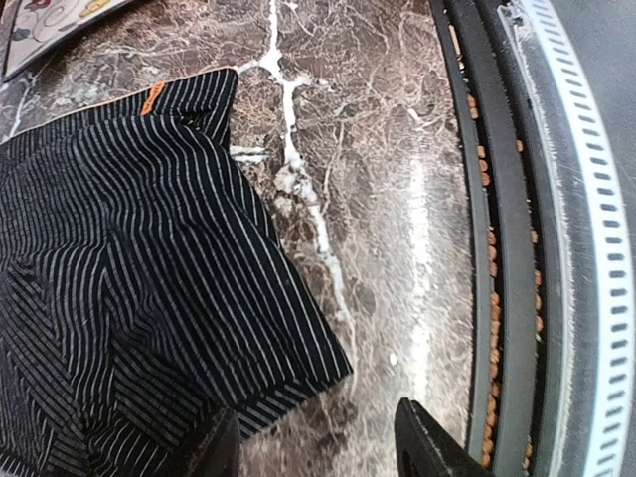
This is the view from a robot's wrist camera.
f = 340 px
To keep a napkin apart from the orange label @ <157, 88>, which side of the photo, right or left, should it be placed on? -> right
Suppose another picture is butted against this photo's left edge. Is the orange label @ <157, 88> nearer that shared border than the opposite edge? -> yes
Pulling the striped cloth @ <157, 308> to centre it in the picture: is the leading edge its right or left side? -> right
